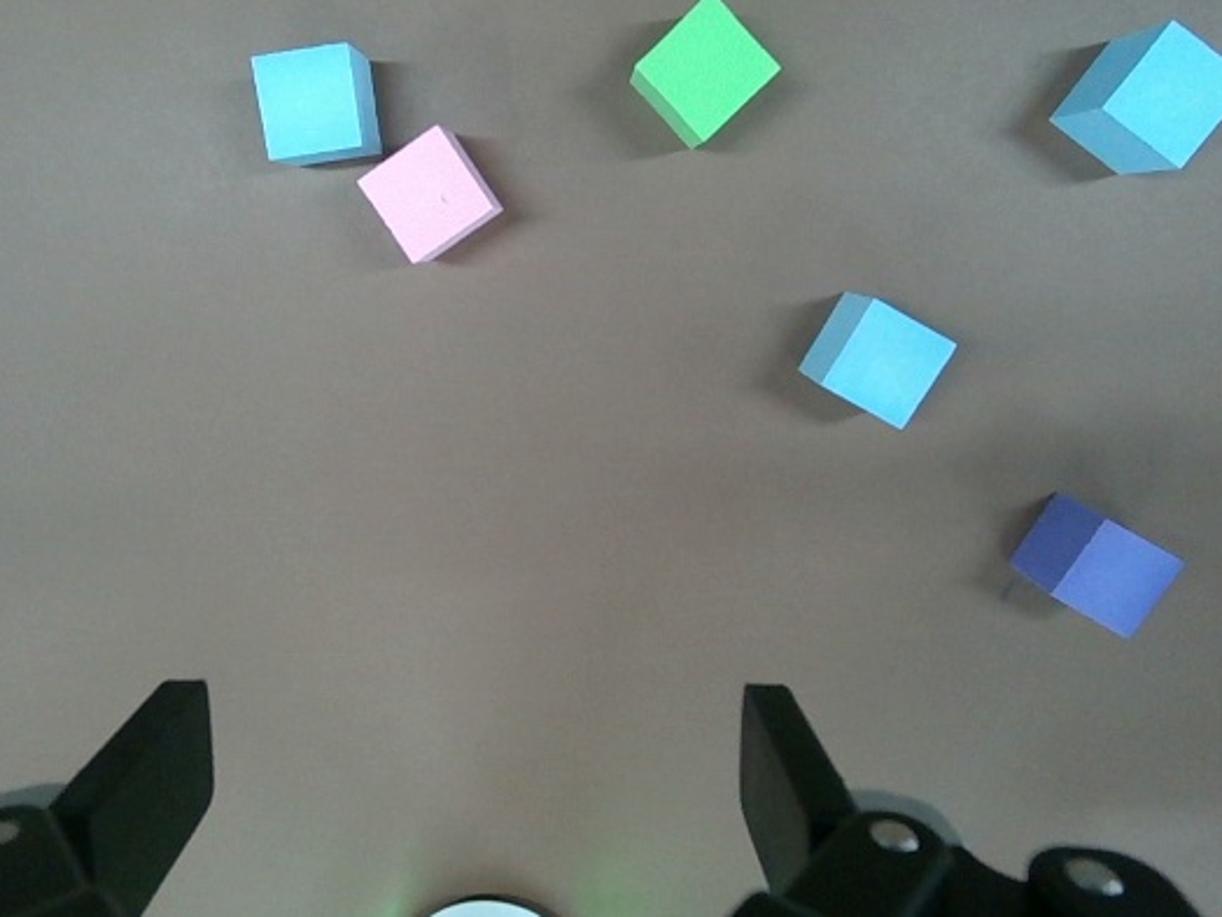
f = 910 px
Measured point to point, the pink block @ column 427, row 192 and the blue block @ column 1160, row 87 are 42.7 cm apart.
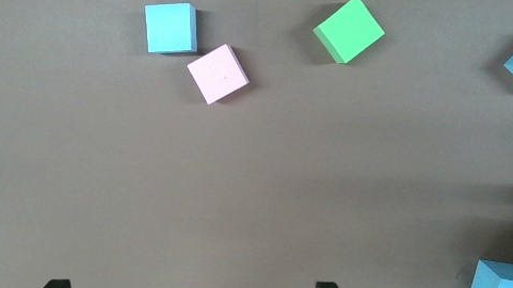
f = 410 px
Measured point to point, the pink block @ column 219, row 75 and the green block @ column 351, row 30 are 17.9 cm apart.
